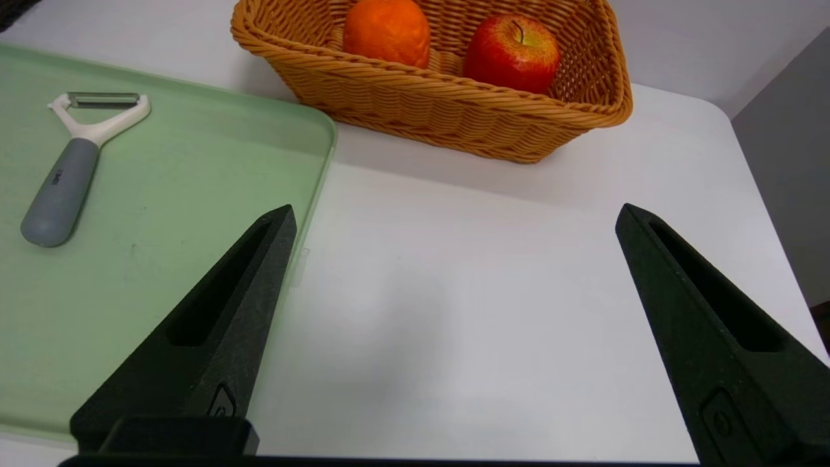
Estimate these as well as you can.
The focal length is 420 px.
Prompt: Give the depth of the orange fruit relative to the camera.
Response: In camera coordinates, the orange fruit has a depth of 32.1 cm.

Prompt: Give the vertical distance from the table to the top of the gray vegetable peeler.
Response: Measured up from the table, the highest point of the gray vegetable peeler is at 2.3 cm.

